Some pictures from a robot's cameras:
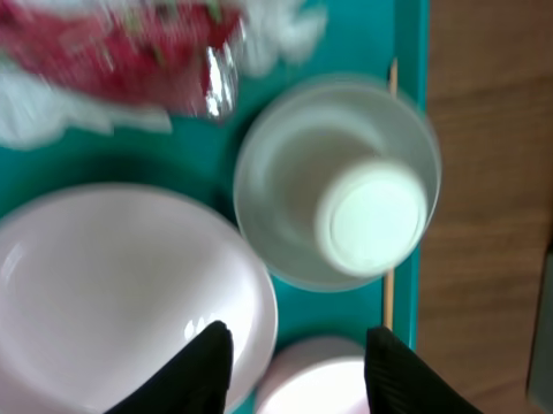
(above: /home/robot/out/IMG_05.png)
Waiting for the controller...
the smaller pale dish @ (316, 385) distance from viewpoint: 9.8 inches.
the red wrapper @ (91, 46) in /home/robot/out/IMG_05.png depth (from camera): 7.2 inches.
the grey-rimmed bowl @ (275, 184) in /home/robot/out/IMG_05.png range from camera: 7.9 inches.
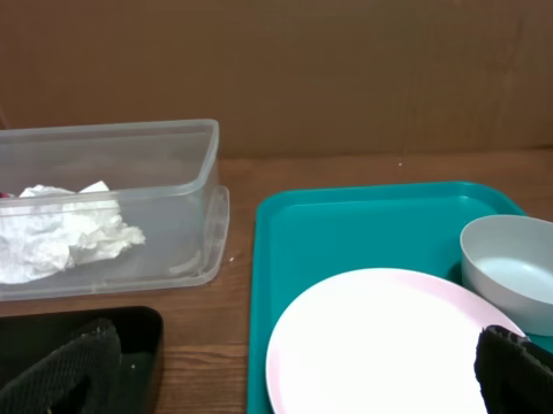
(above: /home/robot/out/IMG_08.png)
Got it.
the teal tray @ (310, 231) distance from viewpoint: 16.5 inches.
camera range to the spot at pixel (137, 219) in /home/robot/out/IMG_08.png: 13.0 inches.
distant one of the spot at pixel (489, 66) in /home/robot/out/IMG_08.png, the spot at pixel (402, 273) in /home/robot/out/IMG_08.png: The spot at pixel (489, 66) in /home/robot/out/IMG_08.png.
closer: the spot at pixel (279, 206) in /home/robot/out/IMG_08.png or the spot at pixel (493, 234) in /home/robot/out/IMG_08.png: The spot at pixel (493, 234) in /home/robot/out/IMG_08.png.
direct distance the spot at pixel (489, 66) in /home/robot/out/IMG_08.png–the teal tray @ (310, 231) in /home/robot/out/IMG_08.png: 14.9 inches.
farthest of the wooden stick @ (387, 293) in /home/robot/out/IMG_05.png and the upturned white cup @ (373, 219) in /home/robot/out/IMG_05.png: The wooden stick.
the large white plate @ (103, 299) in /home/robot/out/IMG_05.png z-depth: 9.7 inches.
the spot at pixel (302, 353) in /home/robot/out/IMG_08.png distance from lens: 10.6 inches.
